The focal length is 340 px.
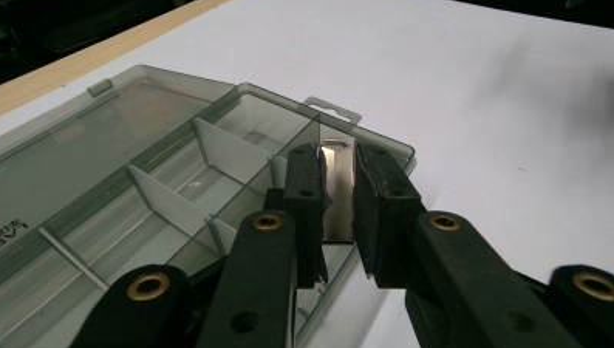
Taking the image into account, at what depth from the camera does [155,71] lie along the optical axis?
0.302m

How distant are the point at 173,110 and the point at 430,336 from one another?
10.30 inches

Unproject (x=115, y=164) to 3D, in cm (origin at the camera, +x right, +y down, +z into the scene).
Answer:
(-13.7, -0.7, 24.1)

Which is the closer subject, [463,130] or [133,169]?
[133,169]

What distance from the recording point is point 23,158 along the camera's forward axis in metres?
0.246

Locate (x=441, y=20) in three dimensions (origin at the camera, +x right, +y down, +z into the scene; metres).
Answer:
(0.163, -0.185, 0.399)

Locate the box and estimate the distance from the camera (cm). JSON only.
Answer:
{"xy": [143, 178], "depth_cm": 18.0}

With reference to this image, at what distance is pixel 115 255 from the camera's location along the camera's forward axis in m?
0.192

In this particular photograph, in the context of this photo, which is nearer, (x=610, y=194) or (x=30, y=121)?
(x=610, y=194)

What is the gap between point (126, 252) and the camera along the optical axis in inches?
7.63

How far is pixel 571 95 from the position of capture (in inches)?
11.55

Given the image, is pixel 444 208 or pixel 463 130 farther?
pixel 463 130

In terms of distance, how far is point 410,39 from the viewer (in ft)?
1.199

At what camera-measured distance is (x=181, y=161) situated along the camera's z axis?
223mm

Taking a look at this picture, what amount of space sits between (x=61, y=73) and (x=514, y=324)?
0.436m

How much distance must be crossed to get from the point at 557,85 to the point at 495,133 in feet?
0.352

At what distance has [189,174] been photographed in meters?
0.231

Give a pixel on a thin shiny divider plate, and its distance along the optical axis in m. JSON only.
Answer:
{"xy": [339, 197], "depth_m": 0.099}

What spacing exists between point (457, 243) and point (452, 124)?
0.745 ft
